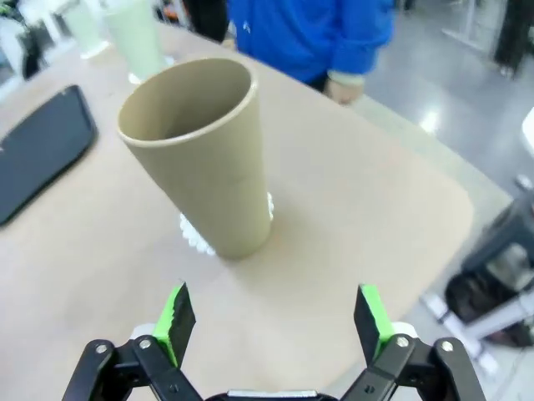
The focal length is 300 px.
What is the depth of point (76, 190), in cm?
36.4
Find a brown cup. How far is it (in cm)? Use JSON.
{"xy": [201, 154], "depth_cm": 15.0}
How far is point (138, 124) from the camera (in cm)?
18.3
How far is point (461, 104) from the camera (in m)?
1.668
